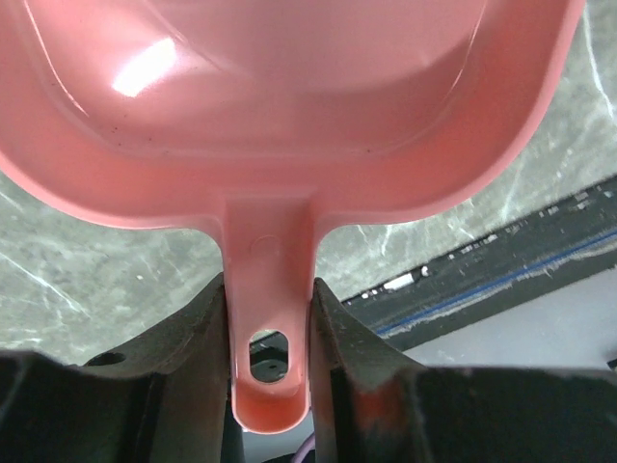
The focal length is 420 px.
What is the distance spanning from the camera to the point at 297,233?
0.117 m

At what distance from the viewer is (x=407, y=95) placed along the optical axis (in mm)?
130

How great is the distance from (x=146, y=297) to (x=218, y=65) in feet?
0.530

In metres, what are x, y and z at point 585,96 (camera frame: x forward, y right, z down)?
(0.186, 0.121, -0.059)

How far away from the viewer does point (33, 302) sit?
22.1cm

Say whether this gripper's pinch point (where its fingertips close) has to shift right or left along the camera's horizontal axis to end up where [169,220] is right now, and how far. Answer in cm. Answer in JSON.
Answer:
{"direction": "left", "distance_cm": 2.4}

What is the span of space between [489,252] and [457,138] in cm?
17.5

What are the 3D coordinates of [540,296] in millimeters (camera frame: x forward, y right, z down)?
(339, 186, 52)

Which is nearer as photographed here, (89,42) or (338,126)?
(89,42)

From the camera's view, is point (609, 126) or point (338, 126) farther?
point (609, 126)

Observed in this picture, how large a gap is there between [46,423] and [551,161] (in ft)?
0.782

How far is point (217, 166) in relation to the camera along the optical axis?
0.418 feet

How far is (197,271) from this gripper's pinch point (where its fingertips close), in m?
0.094

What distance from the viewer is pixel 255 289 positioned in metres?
0.124

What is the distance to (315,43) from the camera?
11.9cm

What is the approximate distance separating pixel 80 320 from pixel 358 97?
0.699 ft

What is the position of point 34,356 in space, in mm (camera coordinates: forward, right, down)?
(34, -23, 11)

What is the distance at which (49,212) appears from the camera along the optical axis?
17.4 centimetres

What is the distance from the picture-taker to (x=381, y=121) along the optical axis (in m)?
0.133

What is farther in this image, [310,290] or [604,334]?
[604,334]

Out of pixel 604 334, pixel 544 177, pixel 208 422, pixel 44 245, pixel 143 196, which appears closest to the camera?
pixel 208 422

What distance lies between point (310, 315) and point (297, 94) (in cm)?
6.6

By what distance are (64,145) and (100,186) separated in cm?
1.6

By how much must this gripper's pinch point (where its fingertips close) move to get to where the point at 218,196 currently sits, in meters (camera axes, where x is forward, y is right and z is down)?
(-0.035, -0.012, -0.028)

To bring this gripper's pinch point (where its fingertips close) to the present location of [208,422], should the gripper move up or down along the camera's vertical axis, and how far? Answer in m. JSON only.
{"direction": "down", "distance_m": 0.024}

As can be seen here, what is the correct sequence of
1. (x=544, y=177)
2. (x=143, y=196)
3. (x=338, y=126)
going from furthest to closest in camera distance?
(x=544, y=177) > (x=338, y=126) > (x=143, y=196)

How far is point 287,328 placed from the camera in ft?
0.417
